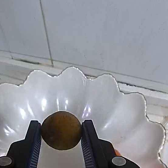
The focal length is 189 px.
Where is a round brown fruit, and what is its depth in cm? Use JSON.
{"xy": [61, 135], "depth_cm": 11.1}
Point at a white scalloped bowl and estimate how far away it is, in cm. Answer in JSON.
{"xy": [9, 118], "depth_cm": 30.0}
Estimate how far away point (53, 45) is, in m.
0.333
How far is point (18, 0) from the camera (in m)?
0.301
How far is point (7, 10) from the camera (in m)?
0.325
